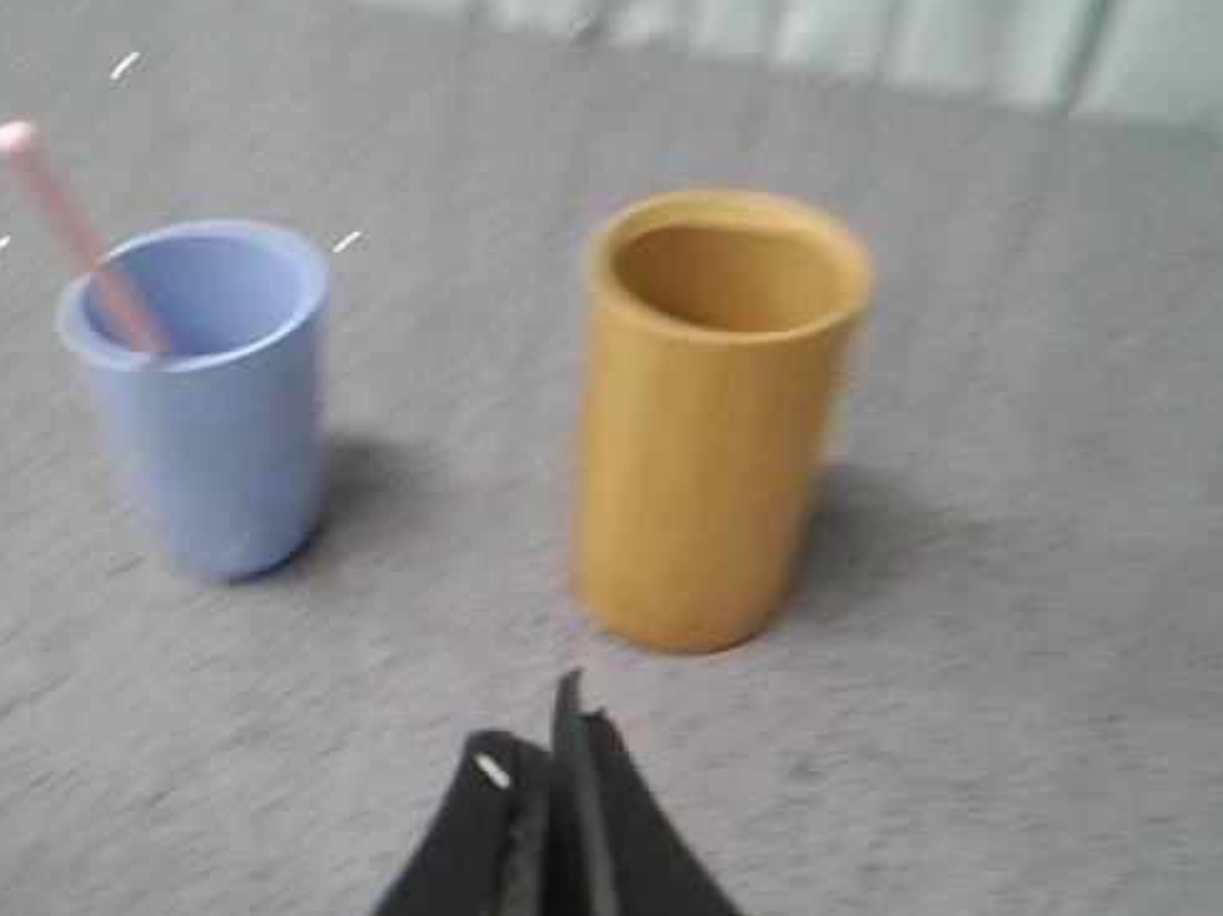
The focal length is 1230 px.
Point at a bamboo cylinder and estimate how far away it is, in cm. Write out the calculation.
Position in the image: (725, 293)
Opposite edges: (707, 650), (735, 191)
Size in the image = √((735 - 707)² + (650 - 191)²) = 460 px
Real size ≈ 15.0 cm
Distance from the camera = focal length × real size / size in the image = 1230 × 15.0 / 460 = 40.1 cm
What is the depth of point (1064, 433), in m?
0.51
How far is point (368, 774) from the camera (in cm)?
38.4
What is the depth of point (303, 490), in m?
0.43
